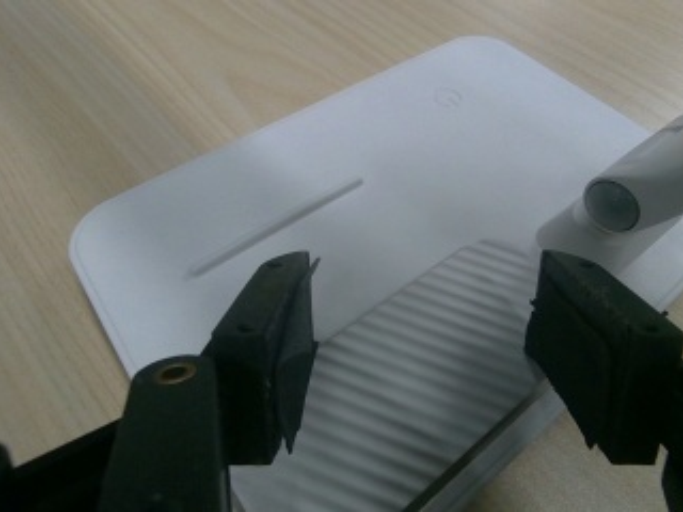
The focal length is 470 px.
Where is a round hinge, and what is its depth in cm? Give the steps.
Pixel: (613, 201)
Edges: (590, 184), (632, 226)
Apparent size = √((632 − 590)² + (226 − 184)²) = 59 px
Physical size ≈ 1.4 cm
Depth = focal length × physical size ÷ apparent size = 470 × 1.4 ÷ 59 = 11.2 cm
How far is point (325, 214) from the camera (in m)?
0.14
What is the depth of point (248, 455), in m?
0.07
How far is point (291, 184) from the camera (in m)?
0.14
